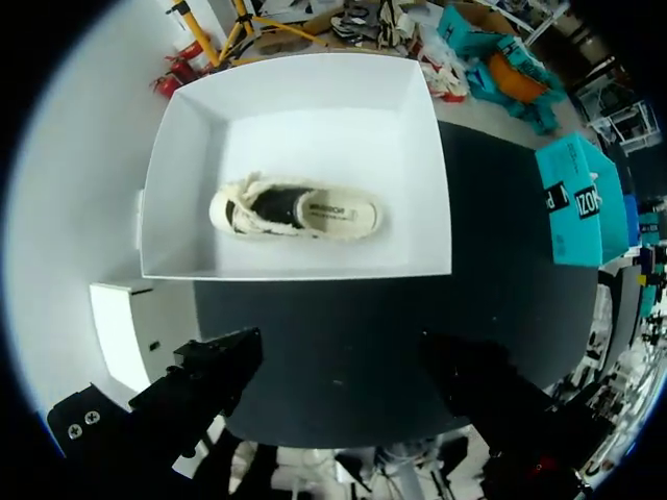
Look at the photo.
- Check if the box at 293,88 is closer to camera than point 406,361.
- yes
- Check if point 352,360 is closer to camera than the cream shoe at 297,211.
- no
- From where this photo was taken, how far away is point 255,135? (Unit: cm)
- 34 cm
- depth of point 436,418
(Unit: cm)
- 35 cm
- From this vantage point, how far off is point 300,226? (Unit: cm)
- 27 cm
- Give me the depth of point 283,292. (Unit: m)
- 0.34 m
